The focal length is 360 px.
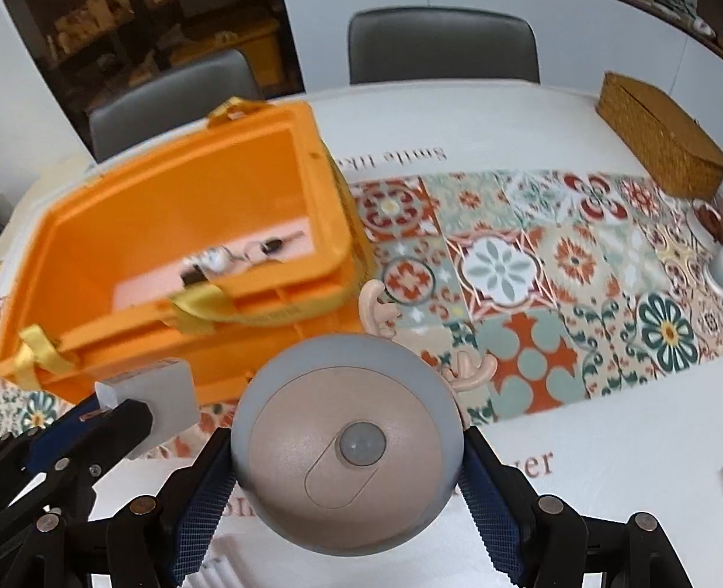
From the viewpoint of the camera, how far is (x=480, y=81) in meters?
0.577

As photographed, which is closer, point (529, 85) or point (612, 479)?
point (612, 479)

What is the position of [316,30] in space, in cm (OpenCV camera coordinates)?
(-11.6, -75.7, 81.8)

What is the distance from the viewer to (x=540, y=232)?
0.359 m

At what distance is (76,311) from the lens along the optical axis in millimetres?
282

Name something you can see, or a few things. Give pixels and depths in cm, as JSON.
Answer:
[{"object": "round grey-and-beige night light", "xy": [345, 451], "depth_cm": 8.7}, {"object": "patterned tablecloth", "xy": [545, 264], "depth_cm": 33.4}]

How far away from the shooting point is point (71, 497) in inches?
2.86

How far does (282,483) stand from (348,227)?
13.1 centimetres

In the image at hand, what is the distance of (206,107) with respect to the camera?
0.579m

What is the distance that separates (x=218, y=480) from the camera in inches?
3.43

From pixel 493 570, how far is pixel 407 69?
742mm

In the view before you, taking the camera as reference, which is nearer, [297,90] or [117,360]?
[117,360]

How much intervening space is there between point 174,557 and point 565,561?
8.3 cm

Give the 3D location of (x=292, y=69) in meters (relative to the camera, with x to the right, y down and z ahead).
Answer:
(-0.222, -0.779, 1.053)

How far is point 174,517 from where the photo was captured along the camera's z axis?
0.206 feet

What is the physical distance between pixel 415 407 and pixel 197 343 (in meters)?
0.182

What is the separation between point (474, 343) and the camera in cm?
29.9
